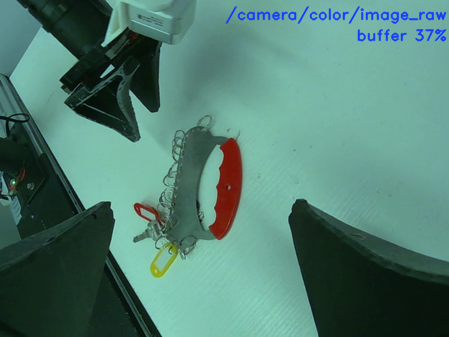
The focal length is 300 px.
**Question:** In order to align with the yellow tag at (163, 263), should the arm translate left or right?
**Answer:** left

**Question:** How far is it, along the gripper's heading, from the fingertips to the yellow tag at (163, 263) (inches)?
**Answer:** 2.7 inches

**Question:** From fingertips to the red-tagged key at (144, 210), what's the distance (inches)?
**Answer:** 10.7 inches

